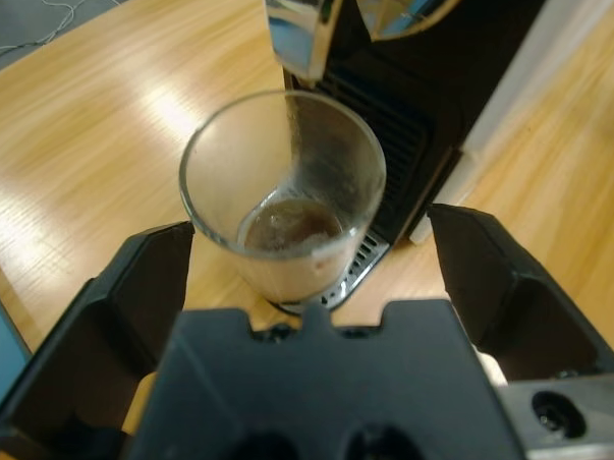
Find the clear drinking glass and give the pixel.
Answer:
(283, 199)

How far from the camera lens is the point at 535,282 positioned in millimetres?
69

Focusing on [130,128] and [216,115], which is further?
[130,128]

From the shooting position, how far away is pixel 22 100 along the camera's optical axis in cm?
27.9

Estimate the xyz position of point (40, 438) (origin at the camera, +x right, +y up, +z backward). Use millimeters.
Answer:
(-48, -37, -51)

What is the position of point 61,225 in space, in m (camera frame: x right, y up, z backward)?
(-0.178, 0.003, -0.220)

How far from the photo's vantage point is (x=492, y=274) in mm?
79

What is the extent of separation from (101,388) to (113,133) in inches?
9.92

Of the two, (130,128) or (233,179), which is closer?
(233,179)

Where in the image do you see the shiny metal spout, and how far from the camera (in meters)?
[302, 26], 0.074 meters

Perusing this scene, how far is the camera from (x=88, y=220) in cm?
22.2

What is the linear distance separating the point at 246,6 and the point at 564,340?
1.338 feet

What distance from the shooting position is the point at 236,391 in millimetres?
45

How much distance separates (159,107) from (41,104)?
4.36 inches

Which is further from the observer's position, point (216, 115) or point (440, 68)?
point (216, 115)

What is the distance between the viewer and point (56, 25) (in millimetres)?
1601

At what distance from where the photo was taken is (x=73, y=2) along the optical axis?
66.94 inches

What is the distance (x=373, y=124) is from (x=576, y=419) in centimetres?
10.9

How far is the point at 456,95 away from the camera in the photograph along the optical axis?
0.094 meters
